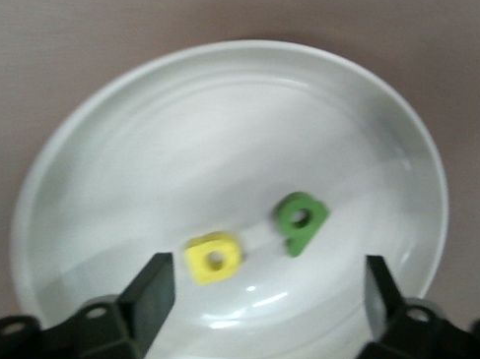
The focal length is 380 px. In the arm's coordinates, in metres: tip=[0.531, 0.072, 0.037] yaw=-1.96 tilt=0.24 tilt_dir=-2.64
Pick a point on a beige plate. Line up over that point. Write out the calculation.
Beige plate: pixel (98, 149)
Where the gripper would land: (262, 225)
Error right in the picture ≈ -0.070 m
Error up in the picture ≈ 0.050 m
Picture right, in the arm's axes = (cos(yaw), sin(yaw)) = (cos(-1.96), sin(-1.96)) = (-0.379, -0.925)
Picture up, in the arm's axes = (-sin(yaw), cos(yaw)) = (0.925, -0.379)
Move = error right × picture right + error up × picture up = -0.070 × (-0.379, -0.925) + 0.050 × (0.925, -0.379) = (0.073, 0.046) m
Target = tip + move = (0.531, 0.072) + (0.073, 0.046) = (0.604, 0.118) m
Length of the move = √(0.073² + 0.046²) = 0.086 m
Already lined up (within 0.02 m)? 0.086 ≥ 0.02, so no
